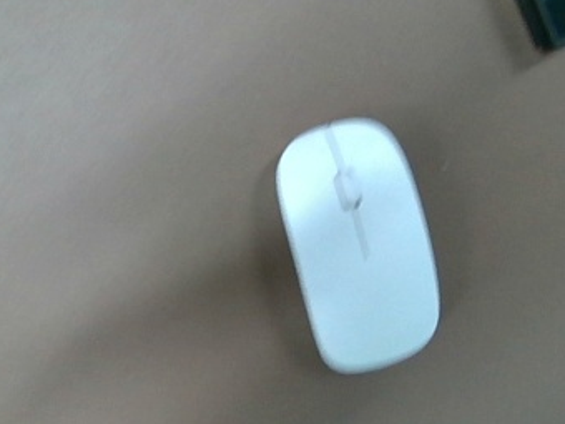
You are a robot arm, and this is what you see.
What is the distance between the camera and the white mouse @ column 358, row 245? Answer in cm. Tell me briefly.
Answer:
Maybe 28.2 cm.
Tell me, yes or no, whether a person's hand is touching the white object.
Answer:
No, no hand is touching it.
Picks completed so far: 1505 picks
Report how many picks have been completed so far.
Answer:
1505 picks
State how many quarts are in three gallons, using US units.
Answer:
12 quarts
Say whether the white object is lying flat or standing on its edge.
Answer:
The white object is lying flat on the surface.
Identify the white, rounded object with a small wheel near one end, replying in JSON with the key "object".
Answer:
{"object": "computer mouse"}
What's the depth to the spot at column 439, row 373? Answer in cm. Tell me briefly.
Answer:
32.3 cm from the camera.
